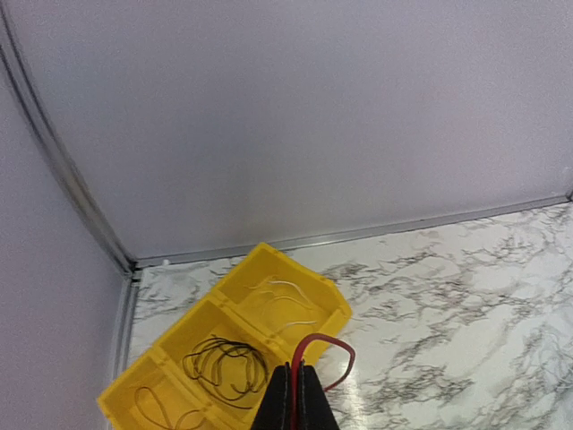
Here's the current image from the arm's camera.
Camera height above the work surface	44.7 centimetres
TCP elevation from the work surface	34.4 centimetres
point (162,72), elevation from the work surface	35.3 centimetres
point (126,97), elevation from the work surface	33.2 centimetres
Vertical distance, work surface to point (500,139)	18.5 centimetres
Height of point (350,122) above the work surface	23.5 centimetres
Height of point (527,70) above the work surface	33.2 centimetres
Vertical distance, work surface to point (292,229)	2.1 centimetres
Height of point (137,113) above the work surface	30.4 centimetres
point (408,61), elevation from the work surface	33.0 centimetres
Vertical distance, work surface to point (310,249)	0.0 centimetres
